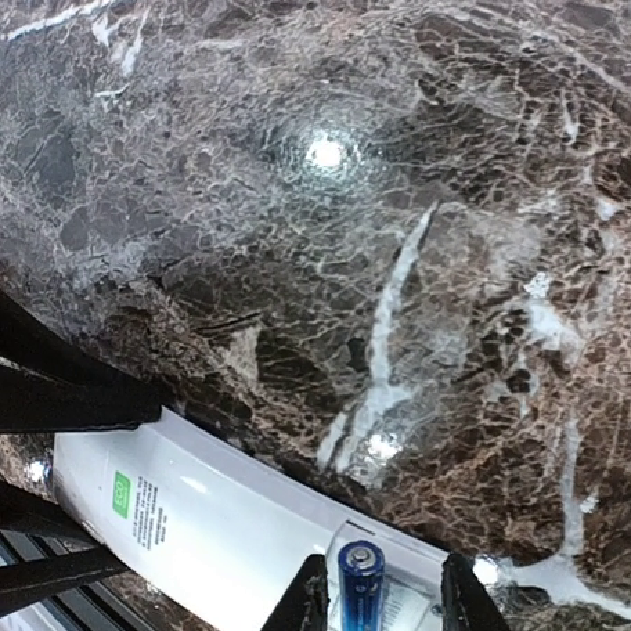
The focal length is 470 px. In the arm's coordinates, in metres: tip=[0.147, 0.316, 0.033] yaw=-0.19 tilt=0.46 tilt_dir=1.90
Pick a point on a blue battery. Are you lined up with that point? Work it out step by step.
Blue battery: at (360, 559)
Spot straight below the gripper: (386, 571)
Error right in the image ≈ -0.006 m
Error up in the image ≈ 0.003 m
Image right, in the arm's axes = (cos(yaw), sin(yaw)) = (cos(-0.19), sin(-0.19)) = (0.982, -0.189)
Image up, in the arm's axes = (-sin(yaw), cos(yaw)) = (0.189, 0.982)
Move = error right × image right + error up × image up = -0.006 × (0.982, -0.189) + 0.003 × (0.189, 0.982) = (-0.005, 0.004) m
Goal = tip + move = (0.147, 0.316) + (-0.005, 0.004) = (0.142, 0.320) m
Length of the move = √((-0.005)² + 0.004²) = 0.006 m
Lined up (within 0.02 m)? 0.006 < 0.02, so yes
